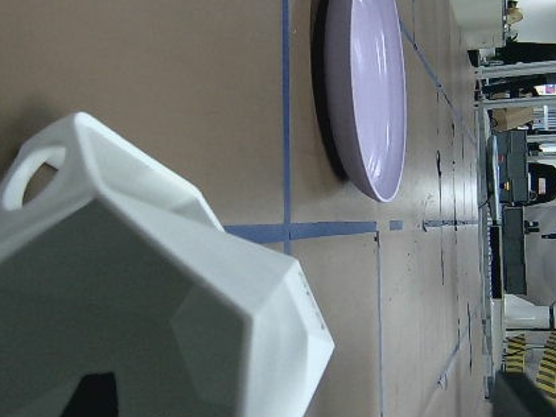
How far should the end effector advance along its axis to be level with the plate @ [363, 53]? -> 14.5 in
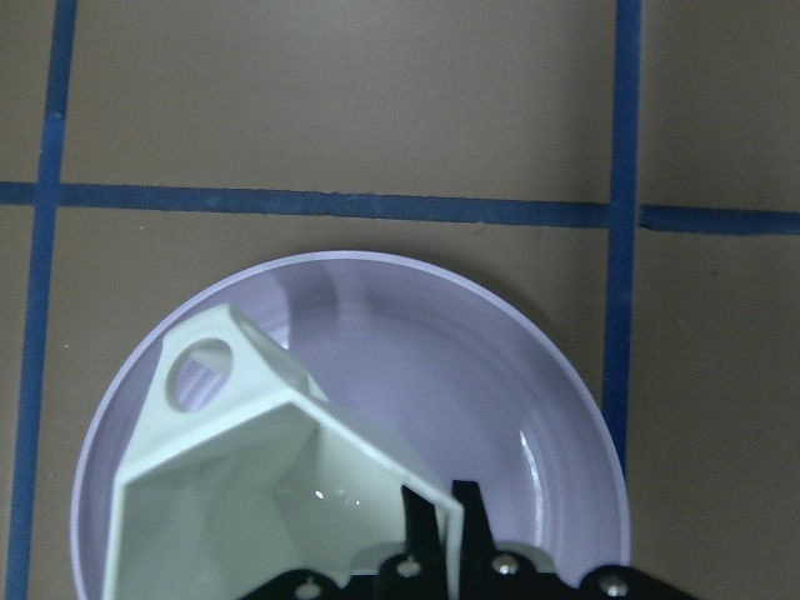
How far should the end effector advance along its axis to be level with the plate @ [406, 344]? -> 2.6 in
